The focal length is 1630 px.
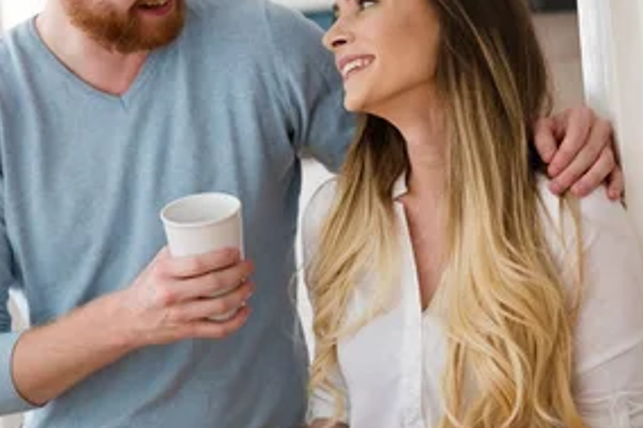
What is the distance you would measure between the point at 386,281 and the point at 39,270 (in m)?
0.49

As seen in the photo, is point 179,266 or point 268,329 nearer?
point 179,266

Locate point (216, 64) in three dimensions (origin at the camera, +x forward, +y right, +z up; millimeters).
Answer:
(1938, -125, 178)

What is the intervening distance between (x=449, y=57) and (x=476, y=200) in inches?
6.1

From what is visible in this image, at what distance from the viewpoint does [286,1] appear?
17.5 ft

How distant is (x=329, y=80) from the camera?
1978 mm

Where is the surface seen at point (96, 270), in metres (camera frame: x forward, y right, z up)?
(1.90, -0.26, -0.07)

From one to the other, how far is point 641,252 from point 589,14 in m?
0.24

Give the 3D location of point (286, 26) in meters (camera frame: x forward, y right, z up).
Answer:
(1.98, -0.04, 0.23)

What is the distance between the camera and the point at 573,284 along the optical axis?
4.96 ft

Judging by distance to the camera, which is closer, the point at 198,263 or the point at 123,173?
the point at 198,263

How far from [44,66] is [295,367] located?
474mm

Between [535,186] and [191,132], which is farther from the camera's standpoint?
[191,132]

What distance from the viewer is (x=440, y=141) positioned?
5.48 feet

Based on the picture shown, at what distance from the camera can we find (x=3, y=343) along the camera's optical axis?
5.83ft

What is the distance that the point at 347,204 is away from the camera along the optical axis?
172 cm

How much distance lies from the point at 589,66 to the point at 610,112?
11 centimetres

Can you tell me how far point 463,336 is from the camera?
1548mm

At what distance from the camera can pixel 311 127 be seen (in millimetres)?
1975

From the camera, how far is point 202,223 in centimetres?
152

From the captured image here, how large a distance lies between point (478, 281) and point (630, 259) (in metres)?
0.14
